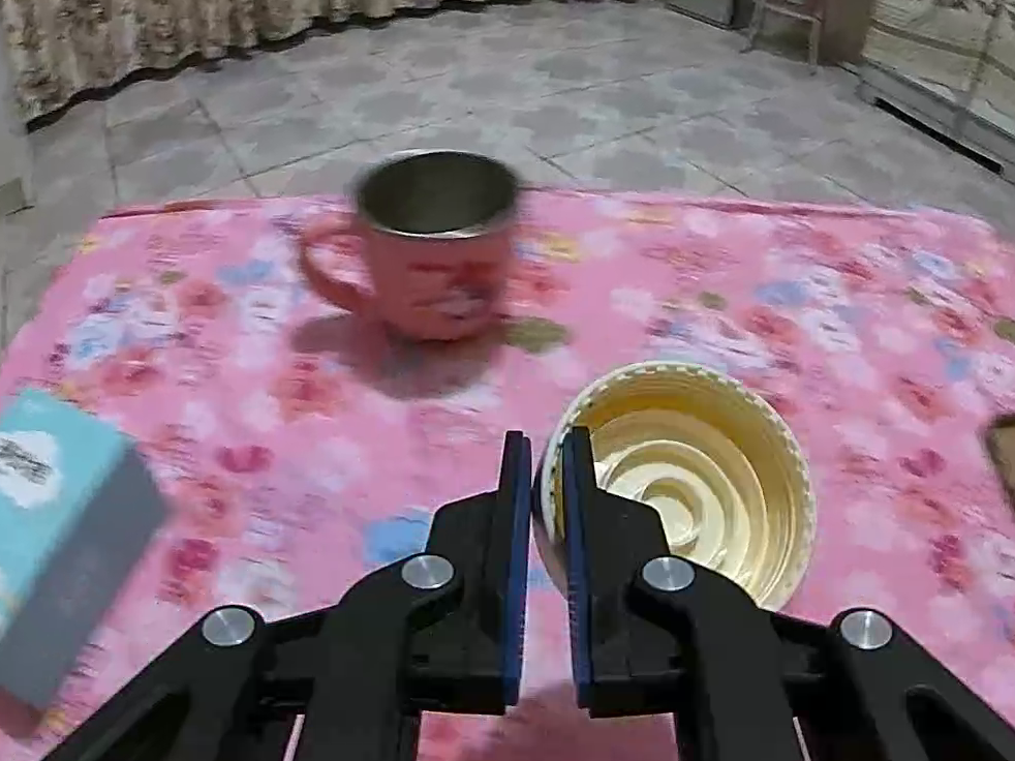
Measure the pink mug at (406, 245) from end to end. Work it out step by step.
Actual size ≈ 8.6 cm
Opposite edges: (396, 331), (417, 152)
Size in the image = √((417 - 396)² + (331 - 152)²) = 180 px
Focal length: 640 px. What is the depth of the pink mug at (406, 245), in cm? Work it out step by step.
Distance from the camera = focal length · actual size / size in the image = 640 · 8.6 / 180 = 30.6 cm
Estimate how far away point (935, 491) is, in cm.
24.6
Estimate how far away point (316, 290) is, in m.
0.286
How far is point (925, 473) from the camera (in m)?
0.254
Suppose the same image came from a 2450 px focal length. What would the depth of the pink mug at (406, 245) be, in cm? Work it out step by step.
Distance from the camera = focal length · actual size / size in the image = 2450 · 8.6 / 180 = 117.1 cm
